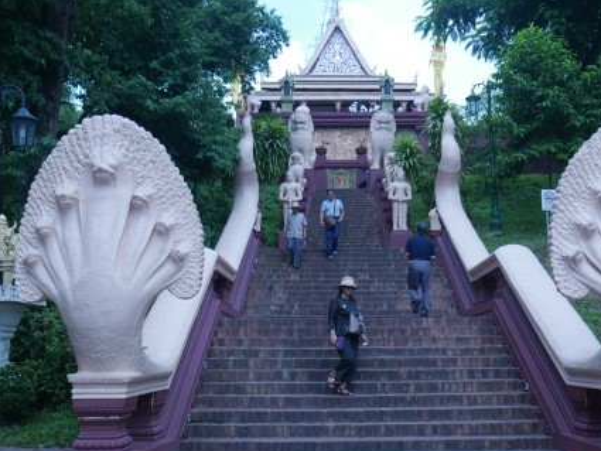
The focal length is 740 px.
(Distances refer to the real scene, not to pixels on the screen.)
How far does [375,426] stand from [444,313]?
3.30 meters

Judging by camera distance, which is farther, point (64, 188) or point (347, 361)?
point (347, 361)

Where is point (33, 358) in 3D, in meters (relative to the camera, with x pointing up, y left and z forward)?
(-1.40, 2.82, 7.98)

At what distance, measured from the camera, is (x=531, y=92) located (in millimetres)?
15834

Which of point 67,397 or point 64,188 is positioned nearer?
point 64,188

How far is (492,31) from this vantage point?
2147cm

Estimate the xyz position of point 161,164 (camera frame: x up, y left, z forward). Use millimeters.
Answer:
(446, 1011, 5473)

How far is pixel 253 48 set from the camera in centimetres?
2220

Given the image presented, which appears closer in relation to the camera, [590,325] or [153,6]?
[590,325]

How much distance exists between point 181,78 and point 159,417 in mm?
9207

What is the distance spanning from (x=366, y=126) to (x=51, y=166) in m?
22.6

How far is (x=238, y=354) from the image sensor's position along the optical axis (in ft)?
26.3

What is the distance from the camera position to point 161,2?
13.9m

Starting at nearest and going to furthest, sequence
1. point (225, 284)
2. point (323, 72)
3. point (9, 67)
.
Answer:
point (225, 284), point (9, 67), point (323, 72)

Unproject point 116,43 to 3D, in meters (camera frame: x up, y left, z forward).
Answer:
(3.23, 3.25, 13.28)

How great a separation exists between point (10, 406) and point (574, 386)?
193 inches

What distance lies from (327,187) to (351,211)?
3.36 meters

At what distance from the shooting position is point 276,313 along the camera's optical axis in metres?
9.64

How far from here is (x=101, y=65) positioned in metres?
13.0

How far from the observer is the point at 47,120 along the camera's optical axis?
39.3 ft

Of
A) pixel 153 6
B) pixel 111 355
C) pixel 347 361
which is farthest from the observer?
pixel 153 6

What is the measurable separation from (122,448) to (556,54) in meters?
13.9

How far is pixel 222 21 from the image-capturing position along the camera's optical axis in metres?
22.1
